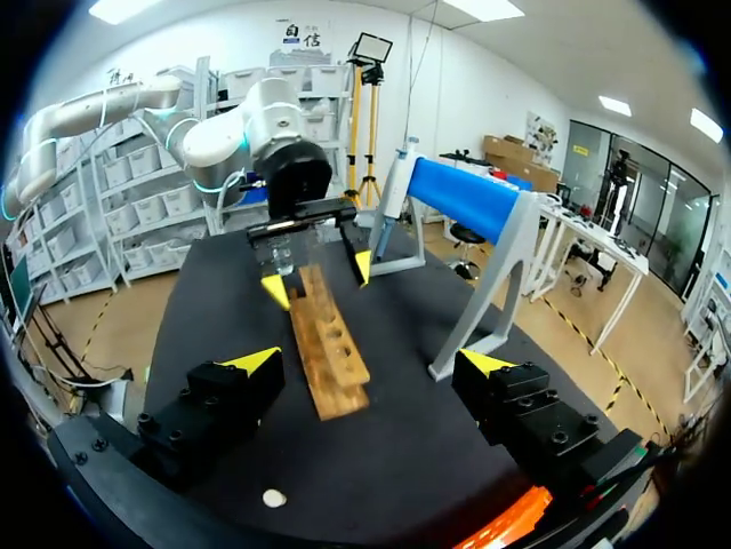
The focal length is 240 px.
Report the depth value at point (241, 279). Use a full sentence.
In this image, the depth of point (241, 279) is roughly 510 mm.
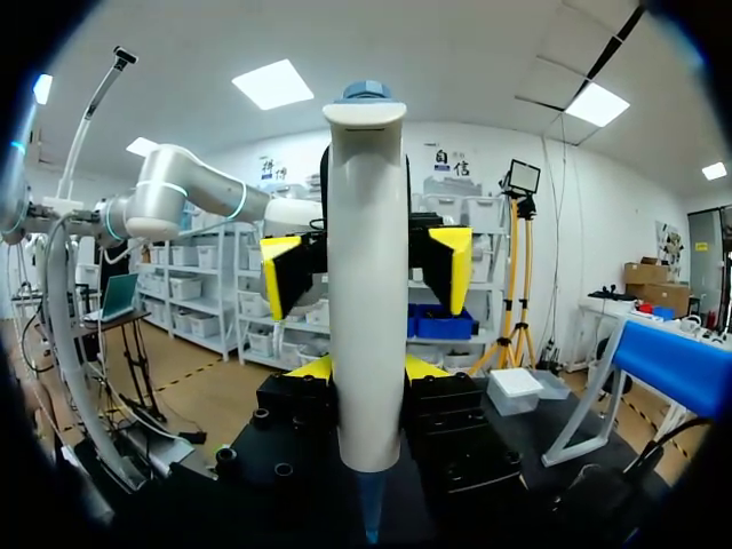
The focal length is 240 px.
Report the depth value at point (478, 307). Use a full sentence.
In this image, the depth of point (478, 307) is roughly 2142 mm.
